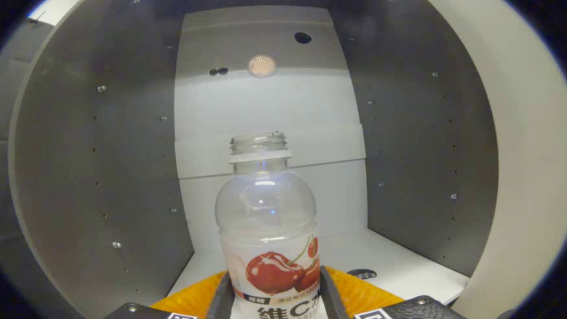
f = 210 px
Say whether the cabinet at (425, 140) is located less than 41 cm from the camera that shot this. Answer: Yes.
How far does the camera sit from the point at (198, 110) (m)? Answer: About 0.347 m.
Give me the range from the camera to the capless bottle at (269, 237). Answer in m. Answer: About 0.102 m.
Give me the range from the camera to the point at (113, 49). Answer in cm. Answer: About 13.1 cm.
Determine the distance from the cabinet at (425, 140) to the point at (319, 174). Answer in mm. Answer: About 205 mm.
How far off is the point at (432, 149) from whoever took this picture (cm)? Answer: About 21.4 cm.
